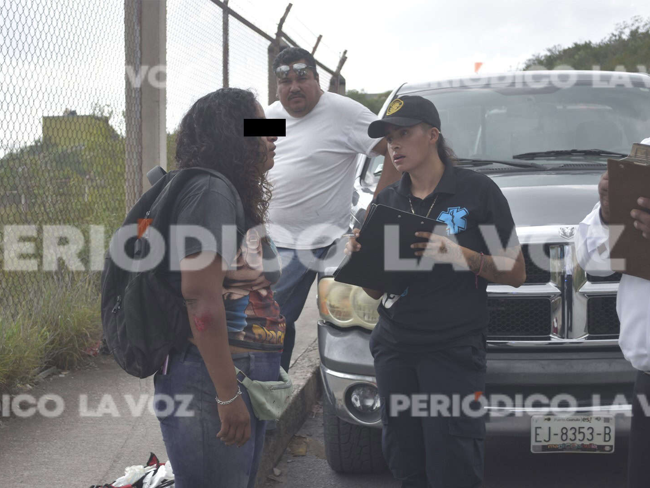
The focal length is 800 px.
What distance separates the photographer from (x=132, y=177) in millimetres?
6055

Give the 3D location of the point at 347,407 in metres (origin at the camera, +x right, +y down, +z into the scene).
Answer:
(0.10, 0.72, 3.51)

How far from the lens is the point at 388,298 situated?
296 cm

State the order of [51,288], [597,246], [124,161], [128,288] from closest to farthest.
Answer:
[128,288] < [597,246] < [51,288] < [124,161]

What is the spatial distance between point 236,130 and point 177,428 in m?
0.82

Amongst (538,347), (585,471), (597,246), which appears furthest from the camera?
(585,471)

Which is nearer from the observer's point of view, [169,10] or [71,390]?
[71,390]

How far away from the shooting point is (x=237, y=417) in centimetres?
206

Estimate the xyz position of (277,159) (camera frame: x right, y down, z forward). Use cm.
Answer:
(-26, -46, 437)

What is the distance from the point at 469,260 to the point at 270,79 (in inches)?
323

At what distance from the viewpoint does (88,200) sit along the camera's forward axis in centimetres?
631

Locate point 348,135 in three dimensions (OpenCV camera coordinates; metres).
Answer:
(0.13, -0.59, 4.35)

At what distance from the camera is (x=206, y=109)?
2.21 m

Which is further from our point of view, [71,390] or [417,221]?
[71,390]

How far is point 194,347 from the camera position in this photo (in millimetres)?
2104

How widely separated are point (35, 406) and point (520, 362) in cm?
269

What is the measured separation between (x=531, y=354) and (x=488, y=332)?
0.20 metres

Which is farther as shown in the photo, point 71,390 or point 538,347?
point 71,390

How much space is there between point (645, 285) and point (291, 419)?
8.33 ft

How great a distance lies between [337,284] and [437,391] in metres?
0.92

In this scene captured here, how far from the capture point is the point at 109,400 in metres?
4.62

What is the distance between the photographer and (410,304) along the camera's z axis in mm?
2852

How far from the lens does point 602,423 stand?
327cm
